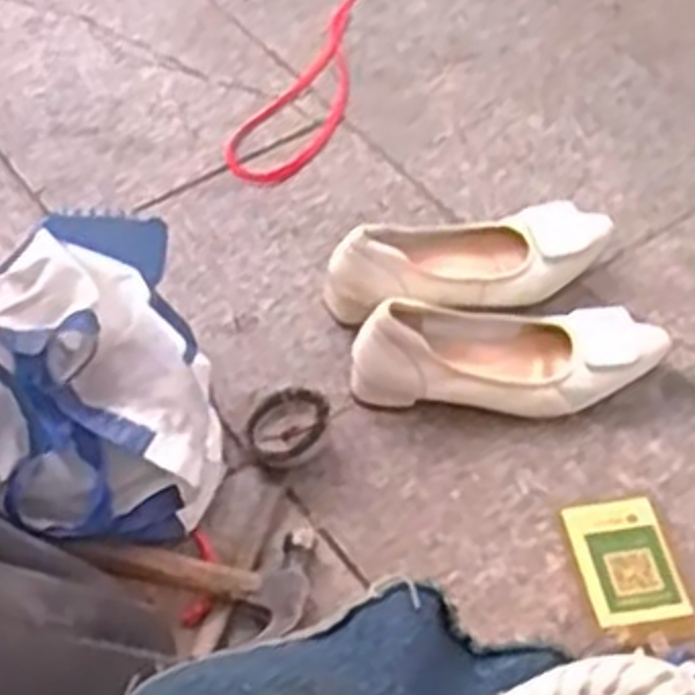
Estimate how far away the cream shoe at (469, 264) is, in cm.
97.6
